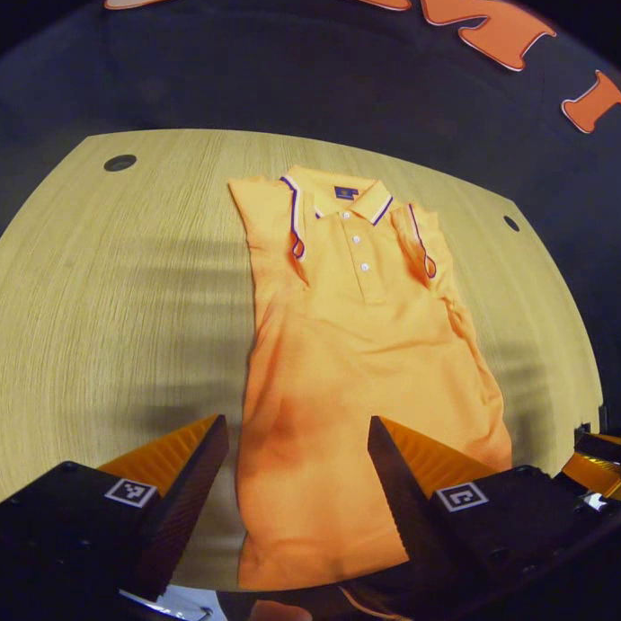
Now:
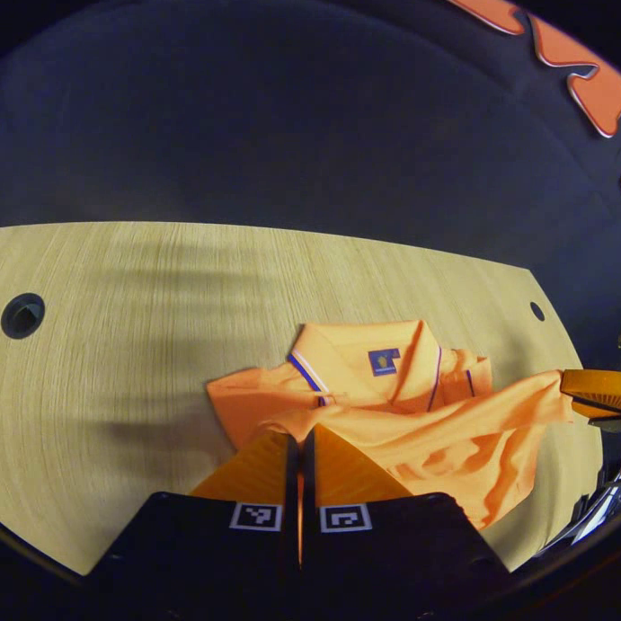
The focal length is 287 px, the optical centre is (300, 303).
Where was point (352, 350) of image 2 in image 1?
[324, 183]
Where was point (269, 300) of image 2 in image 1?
[274, 161]
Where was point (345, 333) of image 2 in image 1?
[321, 174]
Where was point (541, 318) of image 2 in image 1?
[515, 229]
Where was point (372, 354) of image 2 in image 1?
[338, 188]
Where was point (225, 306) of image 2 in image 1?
[248, 160]
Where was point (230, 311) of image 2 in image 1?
[250, 162]
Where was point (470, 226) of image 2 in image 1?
[430, 141]
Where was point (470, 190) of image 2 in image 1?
[419, 112]
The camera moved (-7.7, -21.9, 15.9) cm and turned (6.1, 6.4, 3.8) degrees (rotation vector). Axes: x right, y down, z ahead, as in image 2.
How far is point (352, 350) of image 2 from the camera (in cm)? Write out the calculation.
Same point in image 1: (324, 183)
Lens distortion: too large to triangulate
Depth by eye ≈ 27.5 cm
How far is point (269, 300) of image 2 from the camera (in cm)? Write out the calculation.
Same point in image 1: (274, 161)
Lens distortion: too large to triangulate
Depth by eye ≈ 29.1 cm
